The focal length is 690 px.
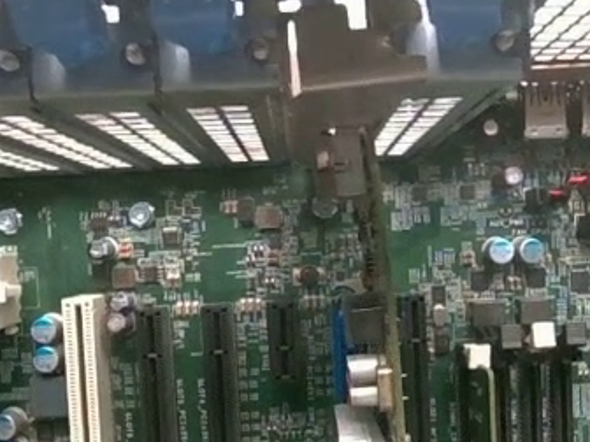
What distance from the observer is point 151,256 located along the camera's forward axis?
0.225 m

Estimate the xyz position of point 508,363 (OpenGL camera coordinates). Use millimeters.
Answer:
(67, -45, -210)

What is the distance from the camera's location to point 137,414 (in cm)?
22.2

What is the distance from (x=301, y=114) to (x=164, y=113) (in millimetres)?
26

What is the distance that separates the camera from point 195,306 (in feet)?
0.732

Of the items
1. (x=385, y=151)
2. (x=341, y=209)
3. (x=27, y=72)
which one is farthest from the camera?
(x=341, y=209)

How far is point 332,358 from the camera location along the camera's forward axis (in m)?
0.221

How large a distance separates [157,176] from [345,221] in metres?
0.062

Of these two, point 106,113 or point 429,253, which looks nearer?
point 106,113

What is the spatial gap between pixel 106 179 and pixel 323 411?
0.102 m

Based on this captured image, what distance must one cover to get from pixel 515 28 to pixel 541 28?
4.9cm

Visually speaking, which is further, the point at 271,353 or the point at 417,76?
the point at 271,353

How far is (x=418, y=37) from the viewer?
0.116 metres

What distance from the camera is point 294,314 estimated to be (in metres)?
0.217

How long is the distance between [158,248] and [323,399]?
0.236 feet

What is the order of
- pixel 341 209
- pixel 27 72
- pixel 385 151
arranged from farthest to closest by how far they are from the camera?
pixel 341 209
pixel 385 151
pixel 27 72

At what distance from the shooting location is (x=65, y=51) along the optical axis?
0.360ft

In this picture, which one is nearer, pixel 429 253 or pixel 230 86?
pixel 230 86

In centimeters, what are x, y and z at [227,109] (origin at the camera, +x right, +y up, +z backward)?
(-1.2, 2.1, -13.2)

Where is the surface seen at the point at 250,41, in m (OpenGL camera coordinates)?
(-0.007, 0.029, -0.115)

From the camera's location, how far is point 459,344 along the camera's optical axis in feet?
0.724

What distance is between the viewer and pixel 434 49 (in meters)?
0.116

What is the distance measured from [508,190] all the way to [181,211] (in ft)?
0.347
